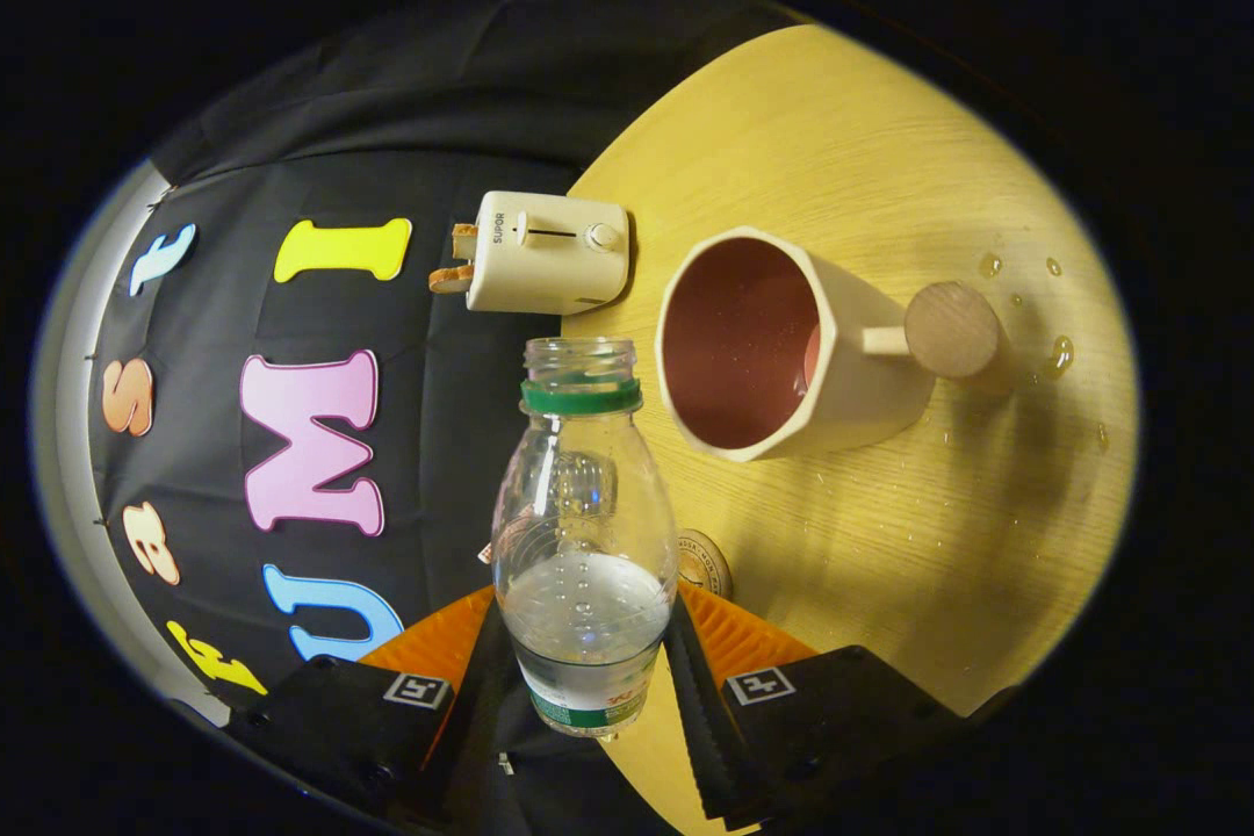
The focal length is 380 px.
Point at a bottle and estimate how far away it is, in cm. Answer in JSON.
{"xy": [584, 520], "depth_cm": 9.3}
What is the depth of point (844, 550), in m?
0.169
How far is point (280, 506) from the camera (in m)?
0.521
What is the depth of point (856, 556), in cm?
16.1
